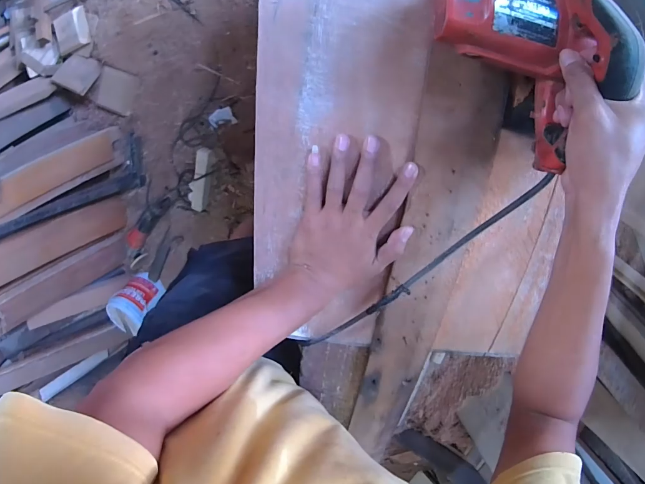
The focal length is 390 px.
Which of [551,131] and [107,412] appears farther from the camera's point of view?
[551,131]

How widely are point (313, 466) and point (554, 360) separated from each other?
23.7 cm

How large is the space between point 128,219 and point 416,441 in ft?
4.761

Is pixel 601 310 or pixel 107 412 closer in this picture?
pixel 107 412

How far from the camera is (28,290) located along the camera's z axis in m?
0.967

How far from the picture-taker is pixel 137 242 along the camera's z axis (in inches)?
50.50

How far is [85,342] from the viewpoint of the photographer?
4.310 ft

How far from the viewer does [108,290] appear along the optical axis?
1424 millimetres

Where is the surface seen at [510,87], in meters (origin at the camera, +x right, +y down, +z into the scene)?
(0.210, -0.171, 0.366)

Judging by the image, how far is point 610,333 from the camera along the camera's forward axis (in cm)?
75.9

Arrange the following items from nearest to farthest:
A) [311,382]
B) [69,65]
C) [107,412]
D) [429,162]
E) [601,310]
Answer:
[107,412] → [601,310] → [429,162] → [311,382] → [69,65]

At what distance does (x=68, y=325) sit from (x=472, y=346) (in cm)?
147.7

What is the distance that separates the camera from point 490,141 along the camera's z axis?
15.61 inches

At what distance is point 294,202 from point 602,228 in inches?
13.15

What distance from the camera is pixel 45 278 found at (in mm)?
991

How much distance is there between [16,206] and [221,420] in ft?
3.256

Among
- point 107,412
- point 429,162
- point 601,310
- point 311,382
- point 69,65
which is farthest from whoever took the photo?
point 69,65

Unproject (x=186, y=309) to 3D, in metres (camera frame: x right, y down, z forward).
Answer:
(-0.207, 0.104, 0.560)

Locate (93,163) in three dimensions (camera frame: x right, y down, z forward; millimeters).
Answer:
(-724, -257, 1055)

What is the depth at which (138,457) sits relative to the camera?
20.0 centimetres

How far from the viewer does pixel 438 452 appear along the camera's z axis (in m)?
1.369

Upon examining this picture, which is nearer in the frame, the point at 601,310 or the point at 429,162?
the point at 601,310

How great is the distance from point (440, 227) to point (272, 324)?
22.7 cm
